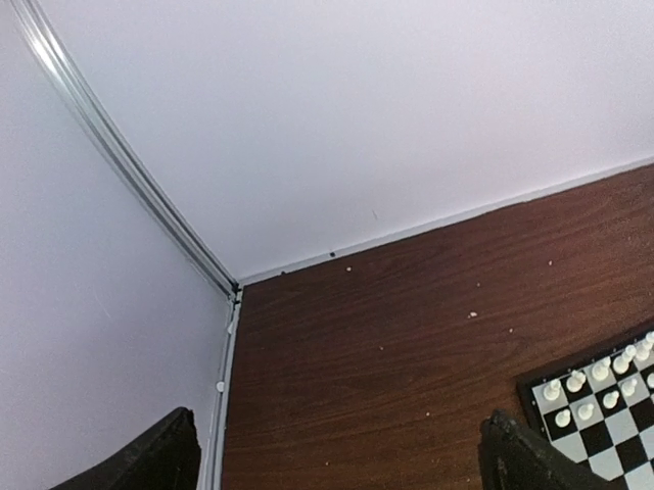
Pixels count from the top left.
Query: Please say distance from gripper finger tip until the board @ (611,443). A rough figure will do.
Result: ~33 cm
